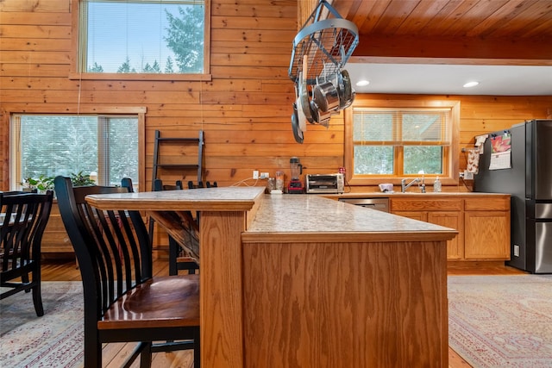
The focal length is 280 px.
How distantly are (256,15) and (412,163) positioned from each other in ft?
9.78

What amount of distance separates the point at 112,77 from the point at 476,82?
4.63 m

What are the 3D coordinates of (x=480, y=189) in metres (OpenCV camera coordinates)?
(2.78, 0.07, 3.80)

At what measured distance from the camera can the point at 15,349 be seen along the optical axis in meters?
1.66

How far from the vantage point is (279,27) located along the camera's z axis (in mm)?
3820

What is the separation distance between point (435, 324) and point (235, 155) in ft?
10.5

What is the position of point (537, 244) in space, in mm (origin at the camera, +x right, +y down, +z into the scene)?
(2881, 665, 3088)

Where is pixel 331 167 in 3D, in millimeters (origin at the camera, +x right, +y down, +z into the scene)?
(755, -222, 3809)

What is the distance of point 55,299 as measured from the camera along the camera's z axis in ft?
7.79

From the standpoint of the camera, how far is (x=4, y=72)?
366 centimetres

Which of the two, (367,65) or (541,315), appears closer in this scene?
(541,315)

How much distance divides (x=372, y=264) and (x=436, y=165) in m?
3.76

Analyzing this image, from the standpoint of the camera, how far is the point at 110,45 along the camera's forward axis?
3857 millimetres

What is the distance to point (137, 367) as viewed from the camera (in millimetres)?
1539

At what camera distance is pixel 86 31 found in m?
3.81

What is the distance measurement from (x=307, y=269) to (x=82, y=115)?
406cm

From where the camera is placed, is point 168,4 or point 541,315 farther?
point 168,4

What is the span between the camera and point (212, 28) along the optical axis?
12.4 ft

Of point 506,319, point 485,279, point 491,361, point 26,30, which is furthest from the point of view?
point 26,30

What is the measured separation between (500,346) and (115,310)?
6.95 ft

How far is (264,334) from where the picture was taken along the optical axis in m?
0.84

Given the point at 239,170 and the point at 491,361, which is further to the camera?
the point at 239,170

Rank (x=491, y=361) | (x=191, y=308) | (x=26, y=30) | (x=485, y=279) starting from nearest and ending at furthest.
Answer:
(x=191, y=308)
(x=491, y=361)
(x=485, y=279)
(x=26, y=30)
